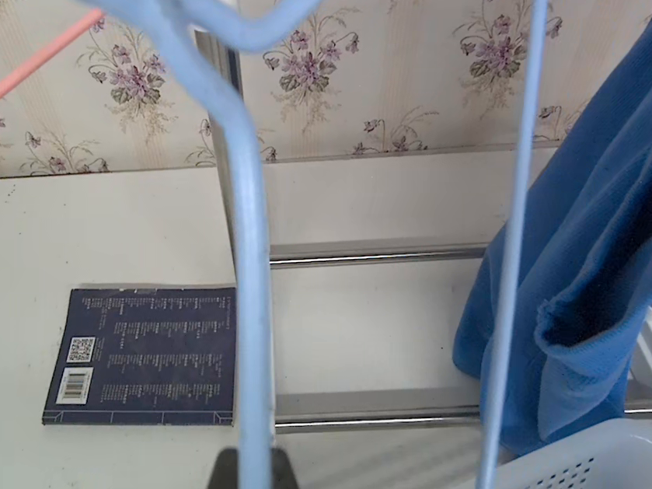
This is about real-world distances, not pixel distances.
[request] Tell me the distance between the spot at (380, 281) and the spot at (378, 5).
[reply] about 11.3 inches
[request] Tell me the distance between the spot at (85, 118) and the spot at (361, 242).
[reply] about 15.0 inches
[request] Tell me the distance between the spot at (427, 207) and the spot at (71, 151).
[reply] about 18.5 inches
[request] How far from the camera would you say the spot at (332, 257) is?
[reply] about 23.0 inches
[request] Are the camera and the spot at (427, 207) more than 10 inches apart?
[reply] yes
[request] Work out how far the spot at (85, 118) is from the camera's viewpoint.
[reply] about 24.8 inches
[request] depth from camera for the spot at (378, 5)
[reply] about 22.6 inches
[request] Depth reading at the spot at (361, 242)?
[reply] about 24.4 inches
